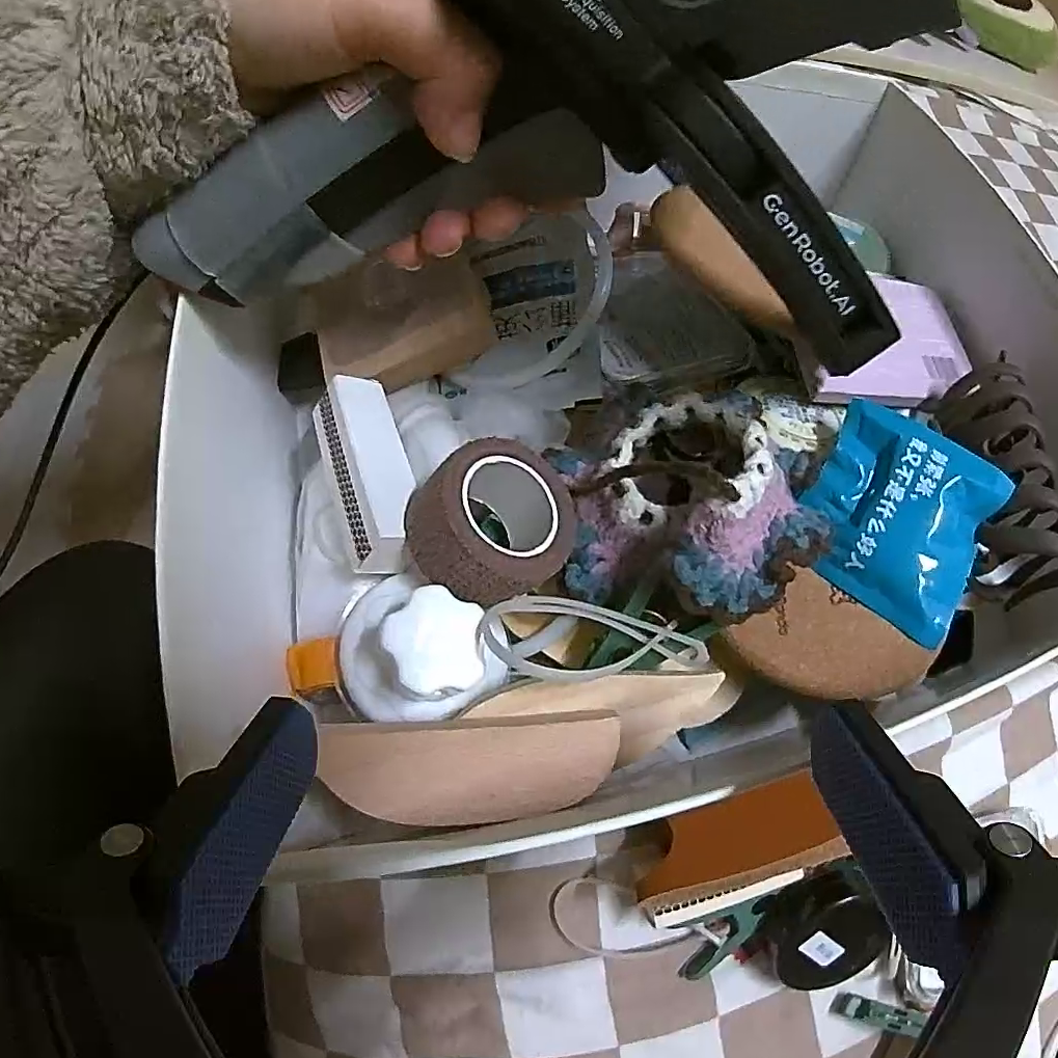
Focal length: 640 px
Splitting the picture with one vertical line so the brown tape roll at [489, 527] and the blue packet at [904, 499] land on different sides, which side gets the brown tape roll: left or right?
left
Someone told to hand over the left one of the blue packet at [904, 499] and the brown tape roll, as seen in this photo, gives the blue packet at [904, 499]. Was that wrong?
yes
